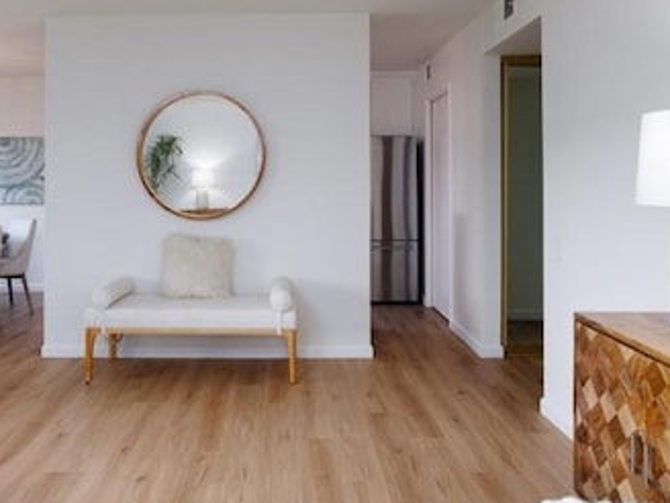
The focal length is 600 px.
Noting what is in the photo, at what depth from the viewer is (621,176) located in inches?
104

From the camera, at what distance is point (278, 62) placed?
14.0 feet

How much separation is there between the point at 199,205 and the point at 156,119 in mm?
700

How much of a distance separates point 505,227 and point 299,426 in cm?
223

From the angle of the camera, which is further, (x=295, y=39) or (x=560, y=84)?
(x=295, y=39)

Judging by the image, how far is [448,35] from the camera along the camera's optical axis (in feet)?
16.3

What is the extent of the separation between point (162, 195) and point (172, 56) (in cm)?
103

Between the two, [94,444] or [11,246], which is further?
[11,246]

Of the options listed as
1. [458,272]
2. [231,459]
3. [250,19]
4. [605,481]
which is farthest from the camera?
[458,272]

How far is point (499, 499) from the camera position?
2.58 metres

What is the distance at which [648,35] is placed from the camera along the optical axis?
2384 millimetres

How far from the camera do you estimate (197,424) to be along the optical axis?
3.23 m

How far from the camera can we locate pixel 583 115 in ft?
9.68

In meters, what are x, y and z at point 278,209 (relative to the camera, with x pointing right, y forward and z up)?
(-0.42, 4.39, 0.32)

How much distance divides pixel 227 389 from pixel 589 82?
2.65 metres

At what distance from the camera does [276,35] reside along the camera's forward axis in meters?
4.25

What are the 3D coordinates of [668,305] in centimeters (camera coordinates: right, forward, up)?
(122, 237, -19)

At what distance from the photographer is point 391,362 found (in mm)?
4465

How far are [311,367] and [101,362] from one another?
58.8 inches

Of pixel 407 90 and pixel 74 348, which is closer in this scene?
pixel 74 348

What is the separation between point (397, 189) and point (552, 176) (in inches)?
117

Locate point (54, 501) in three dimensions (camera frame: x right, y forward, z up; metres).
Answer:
(-1.11, 2.41, -0.97)

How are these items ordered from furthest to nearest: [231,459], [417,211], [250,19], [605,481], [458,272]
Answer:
[417,211] > [458,272] > [250,19] > [231,459] > [605,481]
